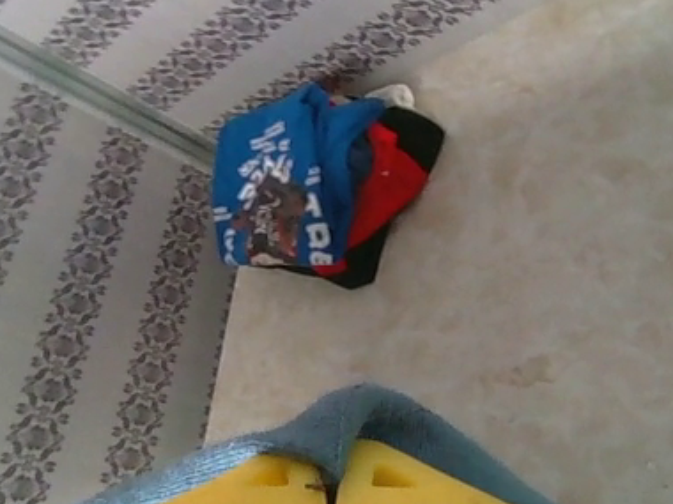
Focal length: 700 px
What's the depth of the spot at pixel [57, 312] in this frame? The camera is 92.8 centimeters from the spot at pixel [57, 312].
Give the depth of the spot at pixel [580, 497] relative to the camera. Roughly 54.8 centimeters.
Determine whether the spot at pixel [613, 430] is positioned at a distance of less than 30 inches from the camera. yep
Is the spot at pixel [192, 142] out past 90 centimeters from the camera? yep
